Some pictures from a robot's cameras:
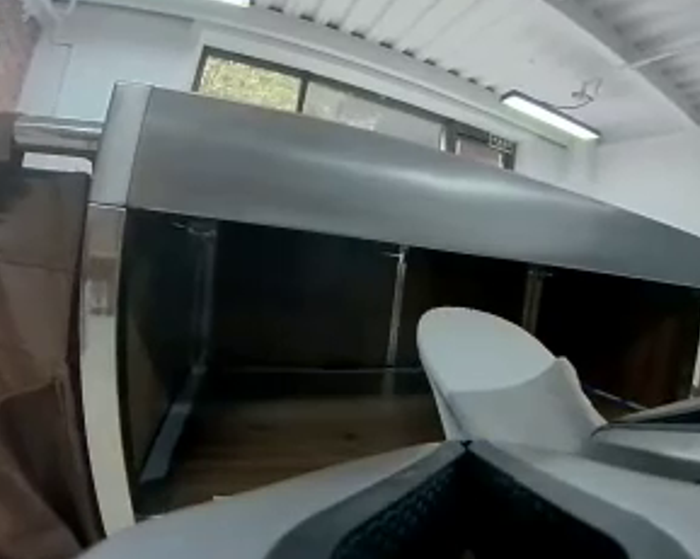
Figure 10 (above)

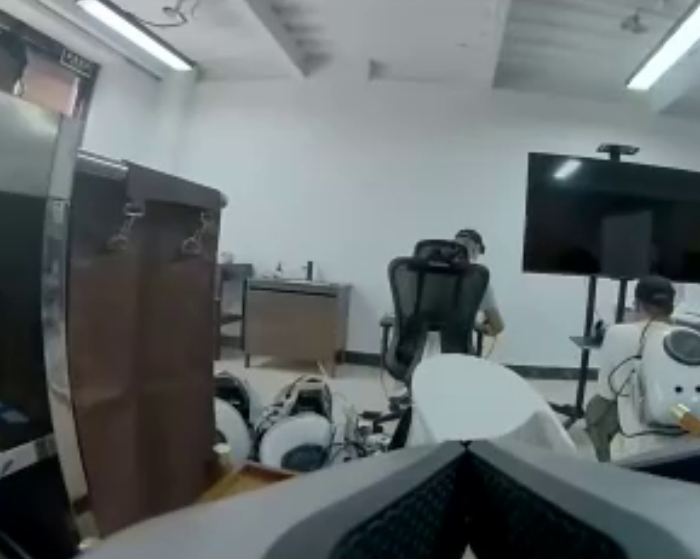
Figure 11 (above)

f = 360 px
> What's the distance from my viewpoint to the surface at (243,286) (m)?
3.11 m
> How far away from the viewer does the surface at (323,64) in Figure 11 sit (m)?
3.37 m
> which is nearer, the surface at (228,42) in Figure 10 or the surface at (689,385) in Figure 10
The surface at (689,385) in Figure 10
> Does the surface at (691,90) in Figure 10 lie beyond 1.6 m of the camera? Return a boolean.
True
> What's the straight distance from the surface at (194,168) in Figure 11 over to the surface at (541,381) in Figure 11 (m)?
3.88 m
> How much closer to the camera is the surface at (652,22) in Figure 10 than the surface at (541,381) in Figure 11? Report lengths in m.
1.24 m
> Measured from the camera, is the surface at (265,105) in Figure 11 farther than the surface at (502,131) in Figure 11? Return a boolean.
True
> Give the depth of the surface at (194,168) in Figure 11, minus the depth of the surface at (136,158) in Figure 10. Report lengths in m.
3.42 m
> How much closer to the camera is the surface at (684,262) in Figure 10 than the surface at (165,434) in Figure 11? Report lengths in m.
0.16 m
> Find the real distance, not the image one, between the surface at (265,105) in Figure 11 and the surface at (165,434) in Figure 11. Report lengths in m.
3.59 m
